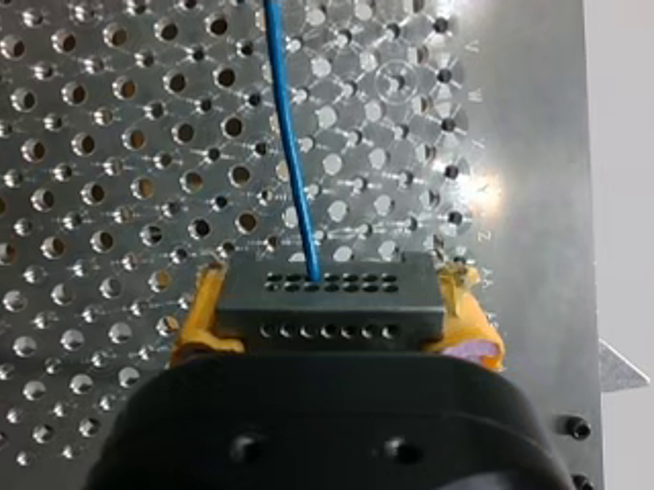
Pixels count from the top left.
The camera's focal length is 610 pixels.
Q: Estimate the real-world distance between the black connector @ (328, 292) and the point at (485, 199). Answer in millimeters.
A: 185
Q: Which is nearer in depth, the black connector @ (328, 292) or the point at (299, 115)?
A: black connector @ (328, 292)
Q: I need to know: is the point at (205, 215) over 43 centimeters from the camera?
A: no
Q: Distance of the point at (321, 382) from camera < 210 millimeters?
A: yes
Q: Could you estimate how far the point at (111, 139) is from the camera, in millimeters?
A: 262
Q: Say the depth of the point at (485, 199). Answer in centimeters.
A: 28.4
